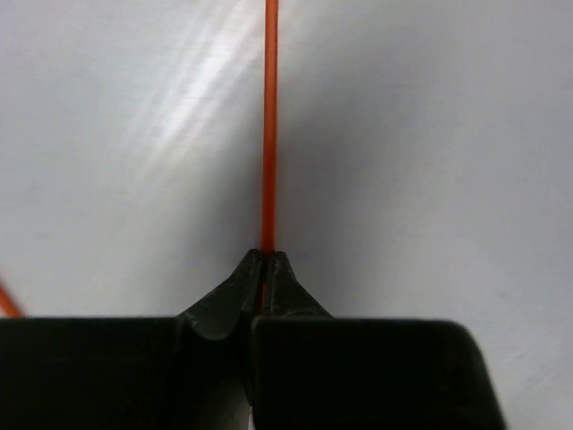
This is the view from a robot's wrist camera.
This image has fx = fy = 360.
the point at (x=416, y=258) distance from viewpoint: 16 centimeters.
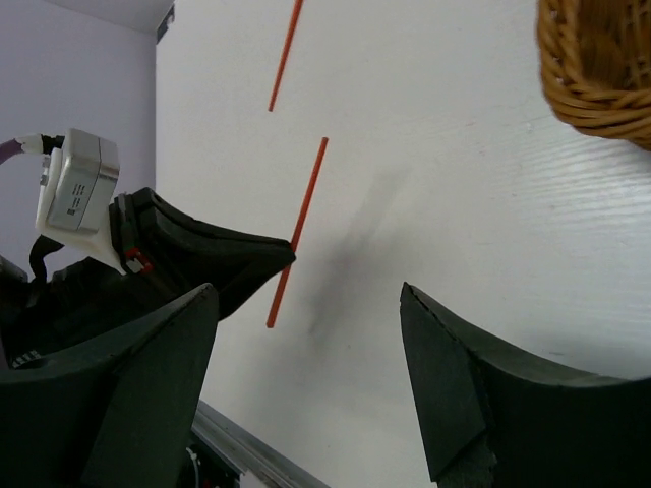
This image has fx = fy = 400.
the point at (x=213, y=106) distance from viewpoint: 59 centimeters.
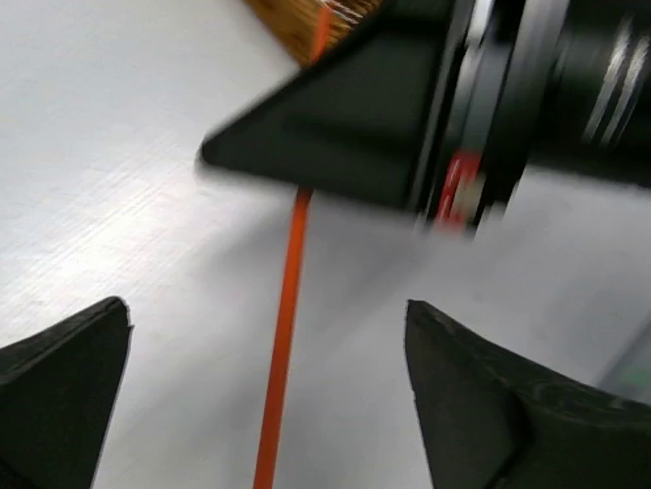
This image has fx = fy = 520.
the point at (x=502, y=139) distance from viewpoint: 14 centimeters.
